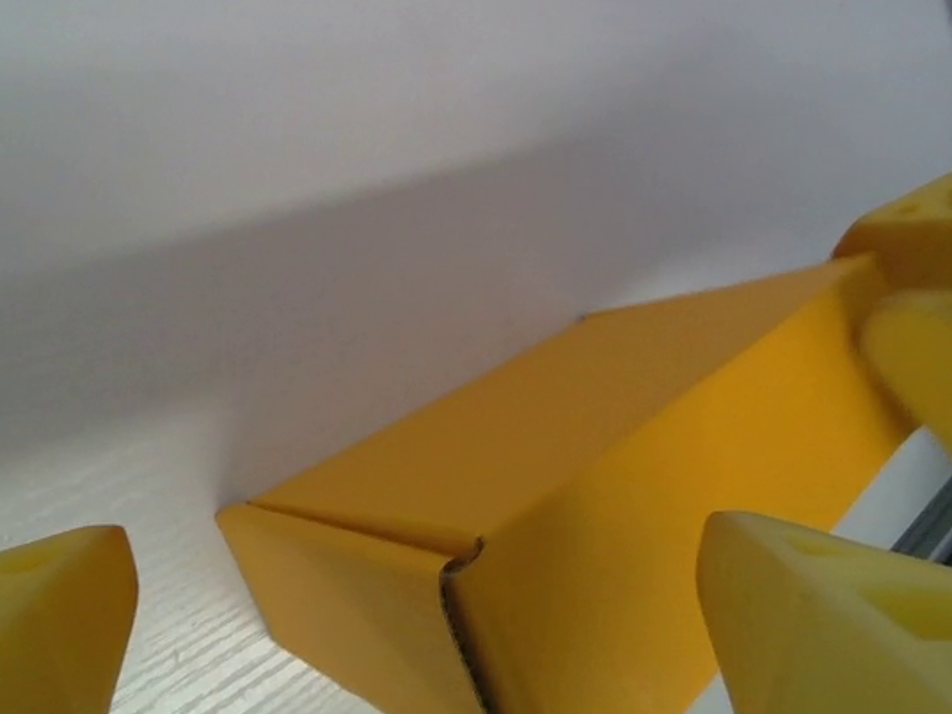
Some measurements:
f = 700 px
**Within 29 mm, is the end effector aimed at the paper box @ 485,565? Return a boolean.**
true

